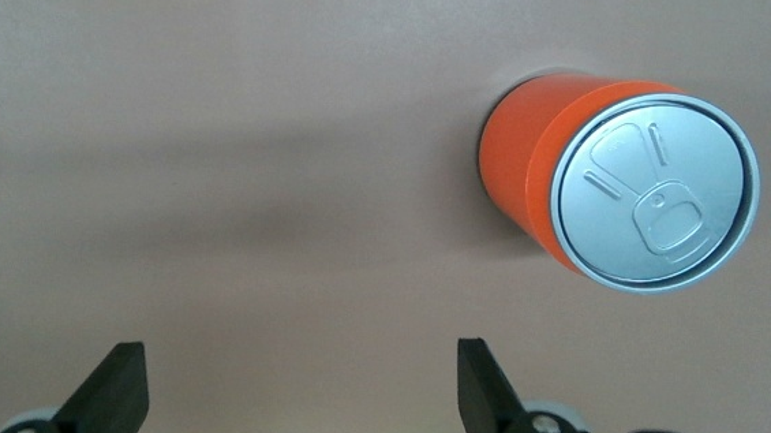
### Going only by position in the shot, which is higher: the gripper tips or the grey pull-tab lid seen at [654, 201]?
The grey pull-tab lid seen at [654, 201]

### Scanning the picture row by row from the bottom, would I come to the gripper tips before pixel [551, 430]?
No

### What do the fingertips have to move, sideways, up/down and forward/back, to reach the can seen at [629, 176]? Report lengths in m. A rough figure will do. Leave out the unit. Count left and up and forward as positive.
(-0.25, +0.01, +0.26)

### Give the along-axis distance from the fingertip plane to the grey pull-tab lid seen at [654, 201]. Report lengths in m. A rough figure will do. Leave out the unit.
0.26

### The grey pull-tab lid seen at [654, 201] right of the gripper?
Yes

